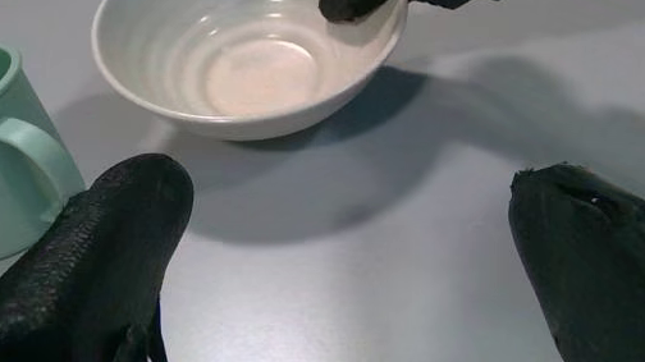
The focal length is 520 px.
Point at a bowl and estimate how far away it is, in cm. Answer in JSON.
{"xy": [211, 36], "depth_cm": 34.3}
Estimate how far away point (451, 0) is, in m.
0.27
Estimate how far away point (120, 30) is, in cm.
29.7
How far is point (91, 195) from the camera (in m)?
0.08
